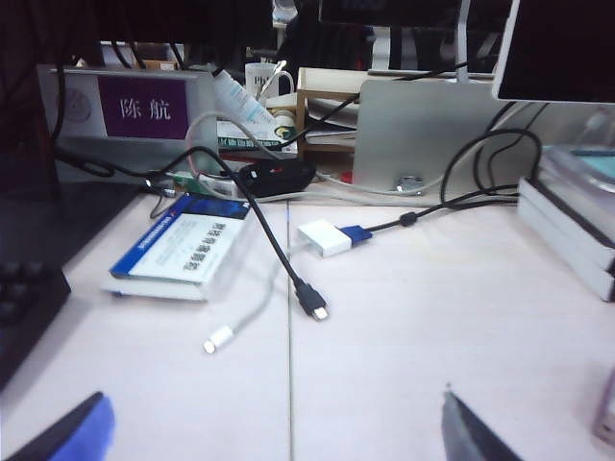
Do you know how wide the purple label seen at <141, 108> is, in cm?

10.7 centimetres.

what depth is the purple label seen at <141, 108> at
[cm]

57.4 centimetres.

